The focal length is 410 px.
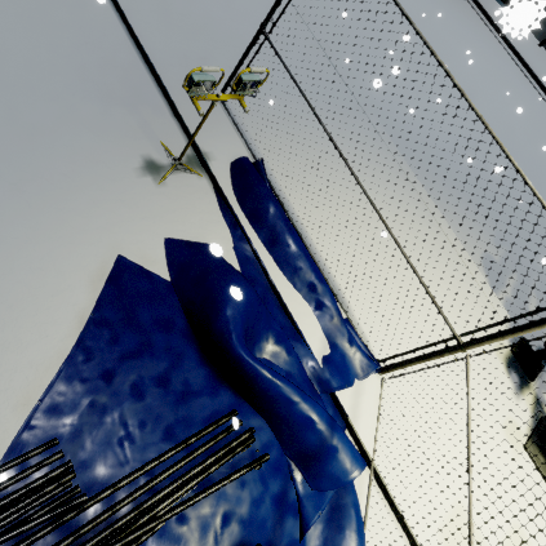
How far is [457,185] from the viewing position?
11.4 m

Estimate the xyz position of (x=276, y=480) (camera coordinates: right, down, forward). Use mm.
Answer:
(17, 2388, 4869)

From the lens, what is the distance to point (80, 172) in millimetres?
5112

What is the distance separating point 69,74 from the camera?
18.5 ft

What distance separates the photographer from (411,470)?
19.7 feet

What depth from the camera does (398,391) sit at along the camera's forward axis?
6.51 metres

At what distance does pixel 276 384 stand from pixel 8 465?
9.11 feet

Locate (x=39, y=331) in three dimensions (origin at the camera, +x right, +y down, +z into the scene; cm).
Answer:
(-245, 60, 409)

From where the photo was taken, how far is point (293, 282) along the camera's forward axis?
621 centimetres

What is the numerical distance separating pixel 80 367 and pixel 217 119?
4.57 meters

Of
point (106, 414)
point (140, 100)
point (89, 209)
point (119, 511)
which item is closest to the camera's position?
point (119, 511)

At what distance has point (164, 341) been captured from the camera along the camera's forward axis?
481 centimetres

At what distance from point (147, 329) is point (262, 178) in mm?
3041

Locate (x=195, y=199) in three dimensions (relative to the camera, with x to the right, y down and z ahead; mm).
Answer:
(-1173, -1100, 6018)

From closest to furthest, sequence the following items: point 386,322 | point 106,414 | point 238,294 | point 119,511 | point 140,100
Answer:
point 238,294 < point 119,511 < point 106,414 < point 140,100 < point 386,322

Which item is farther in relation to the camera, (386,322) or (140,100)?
(386,322)

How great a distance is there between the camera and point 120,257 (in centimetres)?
494

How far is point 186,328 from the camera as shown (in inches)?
199

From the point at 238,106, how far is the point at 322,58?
3664 mm

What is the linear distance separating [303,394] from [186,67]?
5.65 metres

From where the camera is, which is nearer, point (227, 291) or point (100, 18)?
point (227, 291)

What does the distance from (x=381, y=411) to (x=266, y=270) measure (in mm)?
2580

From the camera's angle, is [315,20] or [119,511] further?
[315,20]
